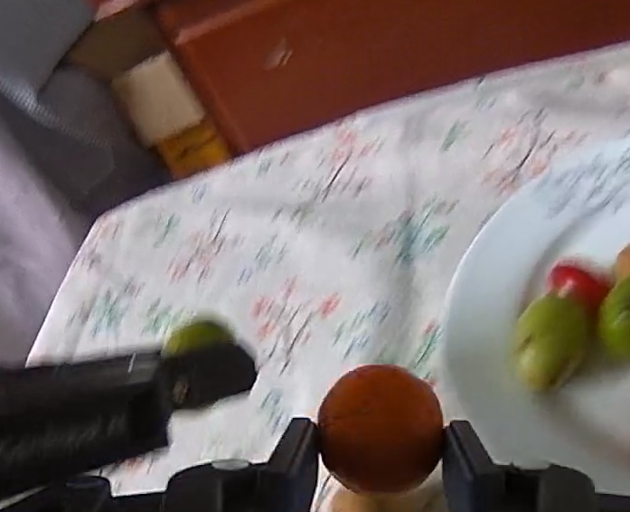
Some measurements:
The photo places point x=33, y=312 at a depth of 64.8 cm.
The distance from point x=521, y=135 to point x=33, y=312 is 51.7 cm.
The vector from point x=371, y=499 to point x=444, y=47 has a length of 26.8 cm.
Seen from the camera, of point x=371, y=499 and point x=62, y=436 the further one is point x=371, y=499.
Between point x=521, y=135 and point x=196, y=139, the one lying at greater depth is point x=196, y=139.
